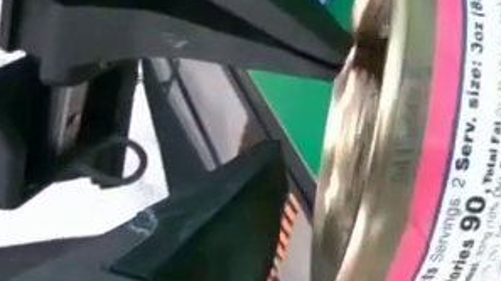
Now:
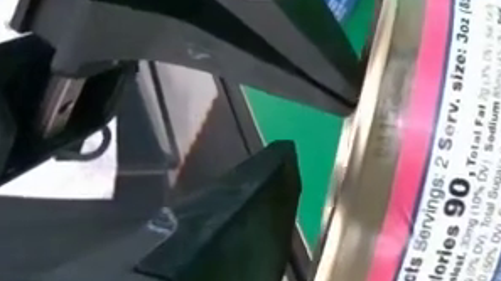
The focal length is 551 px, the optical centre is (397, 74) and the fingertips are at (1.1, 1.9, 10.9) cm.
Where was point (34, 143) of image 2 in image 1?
[49, 159]
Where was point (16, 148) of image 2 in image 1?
[30, 164]
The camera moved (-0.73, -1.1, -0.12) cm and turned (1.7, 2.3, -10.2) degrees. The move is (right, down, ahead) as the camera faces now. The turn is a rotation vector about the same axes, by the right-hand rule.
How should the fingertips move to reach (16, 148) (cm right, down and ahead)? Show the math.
Same point in image 1: (30, 164)
Lens distortion: small
With the camera's turn undone = (30, 164) rotated by (-1.7, -2.3, 10.2) degrees = (-16, 113)
Shift in y = 113 − 148 = -35 px
Pixels from centre = 113 − 74 = 39 px
Depth = (focal length × move down − pixels from centre × move ahead) / shift = (551 × (-1.1) − 39 × (-0.12)) / (-35) = (-606.1 − (-4.68)) / (-35) = -601.42 / (-35) = 17.2 cm
Right of the camera ≈ -12.1 cm
Down from the camera ≈ 2.4 cm
From the fingertips = (right, down, depth) − fingertips = (-12.1, 2.4, 17.2) − (1.1, 1.9, 10.9) = (-13.2, 0.5, 6.3) cm
Is that point where the fingertips would close? no
